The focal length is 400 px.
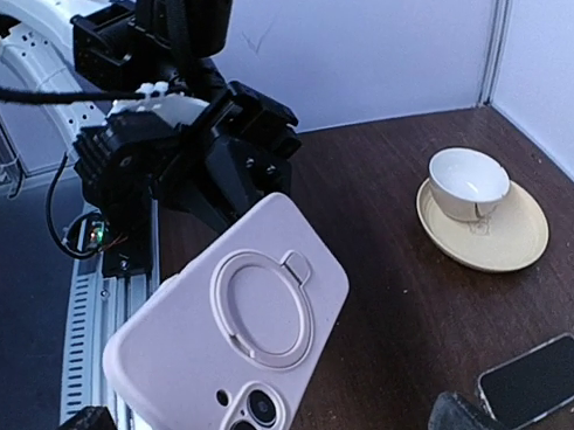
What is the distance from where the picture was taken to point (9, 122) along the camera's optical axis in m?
0.587

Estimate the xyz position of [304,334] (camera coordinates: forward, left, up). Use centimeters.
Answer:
(18.3, -0.9, -5.7)

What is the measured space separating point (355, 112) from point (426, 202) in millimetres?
311

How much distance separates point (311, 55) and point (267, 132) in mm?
484

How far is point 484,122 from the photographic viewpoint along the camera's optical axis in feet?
2.384

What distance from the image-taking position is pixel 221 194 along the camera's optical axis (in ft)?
0.788

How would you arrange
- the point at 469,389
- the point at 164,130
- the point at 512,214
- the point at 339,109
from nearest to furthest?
the point at 164,130 → the point at 469,389 → the point at 512,214 → the point at 339,109

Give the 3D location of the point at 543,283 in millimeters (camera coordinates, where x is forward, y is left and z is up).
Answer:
(445, -339, -89)

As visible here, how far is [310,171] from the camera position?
0.626 meters

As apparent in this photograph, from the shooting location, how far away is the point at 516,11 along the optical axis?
646 mm

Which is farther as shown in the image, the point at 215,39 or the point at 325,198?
the point at 325,198

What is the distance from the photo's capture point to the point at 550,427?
31.3 cm

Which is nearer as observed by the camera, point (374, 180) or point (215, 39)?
point (215, 39)

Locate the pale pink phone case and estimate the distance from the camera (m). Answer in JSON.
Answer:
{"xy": [237, 334], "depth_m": 0.155}

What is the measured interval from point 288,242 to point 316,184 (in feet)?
1.314

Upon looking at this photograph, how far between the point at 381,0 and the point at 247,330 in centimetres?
66.6

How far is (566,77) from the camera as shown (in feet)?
1.886

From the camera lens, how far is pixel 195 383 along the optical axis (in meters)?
0.129
